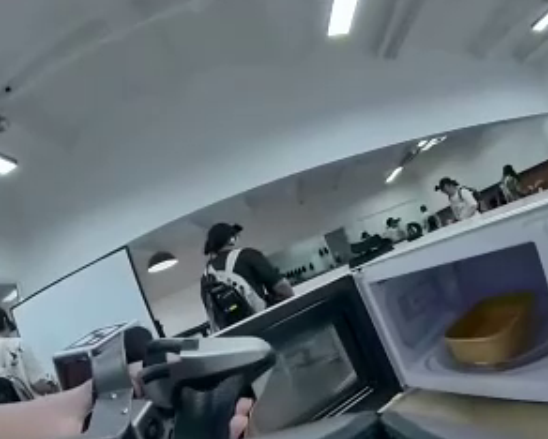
[request] Can you tell me whether the spot at pixel column 297, row 381 or the spot at pixel column 406, row 68 is closer to the camera?
[reply] The spot at pixel column 297, row 381
[request] Which is farther from the spot the photo was taken from, the spot at pixel column 408, row 98 or the microwave at pixel column 537, row 306?
[reply] The spot at pixel column 408, row 98
